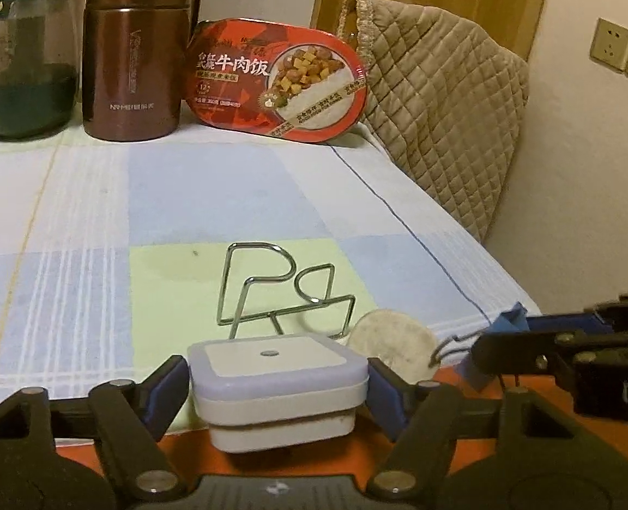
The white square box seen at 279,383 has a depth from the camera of 12 centimeters.
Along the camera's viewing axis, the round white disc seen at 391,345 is 18 centimeters out.
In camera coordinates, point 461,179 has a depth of 70 centimeters.
